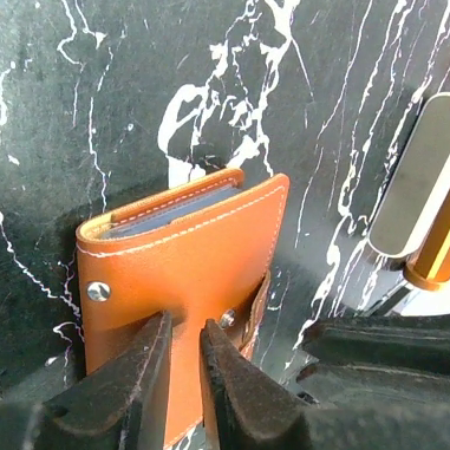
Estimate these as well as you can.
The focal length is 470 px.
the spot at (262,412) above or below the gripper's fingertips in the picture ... Below.
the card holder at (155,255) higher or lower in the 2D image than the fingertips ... Higher.
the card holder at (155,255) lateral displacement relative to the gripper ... Left by 7 millimetres.
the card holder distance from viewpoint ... 127 millimetres.
